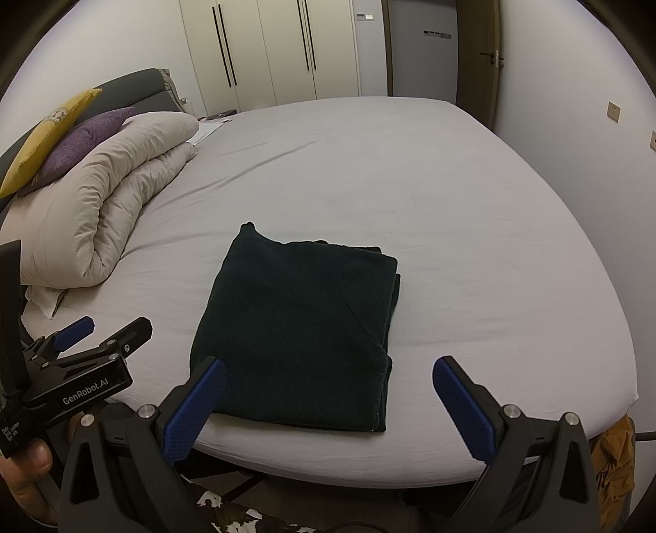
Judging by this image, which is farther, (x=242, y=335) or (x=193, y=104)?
(x=193, y=104)

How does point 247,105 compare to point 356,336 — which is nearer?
point 356,336

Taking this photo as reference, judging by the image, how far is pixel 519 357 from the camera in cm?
23.8

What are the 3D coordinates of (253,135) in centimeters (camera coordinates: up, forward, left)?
(58.8, 84.2, 29.5)

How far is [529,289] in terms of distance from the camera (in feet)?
0.960

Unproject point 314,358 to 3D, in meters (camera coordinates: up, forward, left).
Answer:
(-0.079, 0.253, 0.013)

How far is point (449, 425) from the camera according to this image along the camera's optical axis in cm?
20.9

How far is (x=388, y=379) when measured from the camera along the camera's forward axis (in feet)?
0.834

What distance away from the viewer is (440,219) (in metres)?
0.403

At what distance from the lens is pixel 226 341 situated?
277 millimetres

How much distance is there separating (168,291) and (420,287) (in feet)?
1.320

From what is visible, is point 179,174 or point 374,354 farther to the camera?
point 179,174

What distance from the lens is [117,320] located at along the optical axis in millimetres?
354

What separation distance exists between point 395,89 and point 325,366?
321.4 cm

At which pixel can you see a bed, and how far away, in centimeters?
(410,172), 50.3 centimeters

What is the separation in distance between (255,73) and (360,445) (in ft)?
8.313

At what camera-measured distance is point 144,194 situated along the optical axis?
1.952 feet

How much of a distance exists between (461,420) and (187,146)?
1123mm

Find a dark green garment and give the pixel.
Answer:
[301,334]
